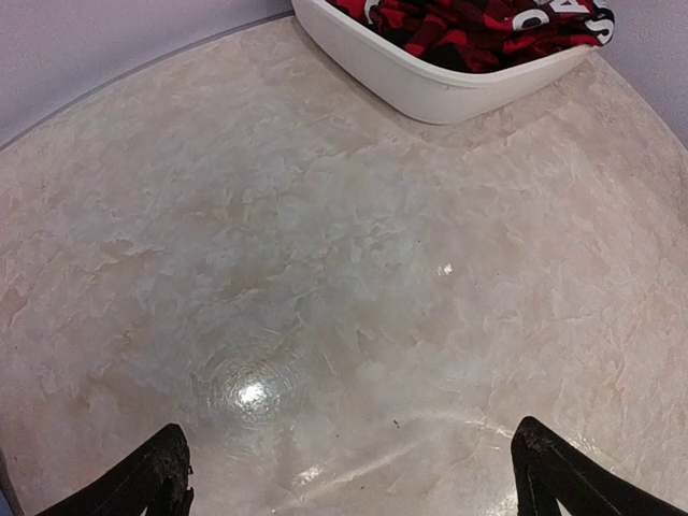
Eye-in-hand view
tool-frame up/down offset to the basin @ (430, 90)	up by 8.5 cm
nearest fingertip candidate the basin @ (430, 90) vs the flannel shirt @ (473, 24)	the basin
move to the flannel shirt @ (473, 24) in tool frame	right by 12.1 cm, up by 15.5 cm and forward by 30.0 cm
